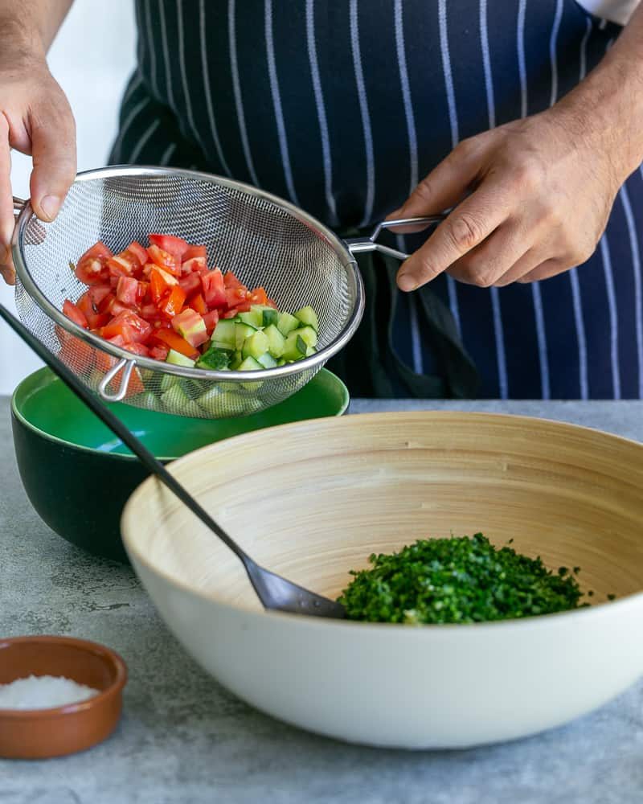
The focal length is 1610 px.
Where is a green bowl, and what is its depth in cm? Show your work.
Pixel: (100, 460)
Edge pixels: (21, 474), (346, 399)
Size in the image = √((346 − 21)² + (474 − 399)²) = 334 px
Actual size ≈ 18.9 cm
Depth = focal length × actual size ÷ size in the image = 1610 × 18.9 ÷ 334 = 91.1 cm
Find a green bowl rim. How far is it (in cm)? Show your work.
Pixel: (134, 457)
Edge pixels: (21, 424), (349, 402)
Size in the image = √((349 − 21)² + (424 − 402)²) = 329 px
Actual size ≈ 18.7 cm
Depth = focal length × actual size ÷ size in the image = 1610 × 18.7 ÷ 329 = 91.5 cm
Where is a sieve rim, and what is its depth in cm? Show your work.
Pixel: (185, 370)
Edge pixels: (14, 249), (363, 307)
Size in the image = √((363 − 14)² + (307 − 249)²) = 354 px
Actual size ≈ 21.6 cm
Depth = focal length × actual size ÷ size in the image = 1610 × 21.6 ÷ 354 = 98.2 cm
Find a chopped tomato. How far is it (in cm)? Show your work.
Pixel: (152, 301)
Edge pixels: (57, 327), (263, 287)
Size in the image = √((263 − 57)² + (327 − 287)²) = 210 px
Actual size ≈ 13.2 cm
Depth = focal length × actual size ÷ size in the image = 1610 × 13.2 ÷ 210 = 101.2 cm
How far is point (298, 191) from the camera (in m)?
1.232
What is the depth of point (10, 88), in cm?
98.5
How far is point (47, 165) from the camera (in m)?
0.967
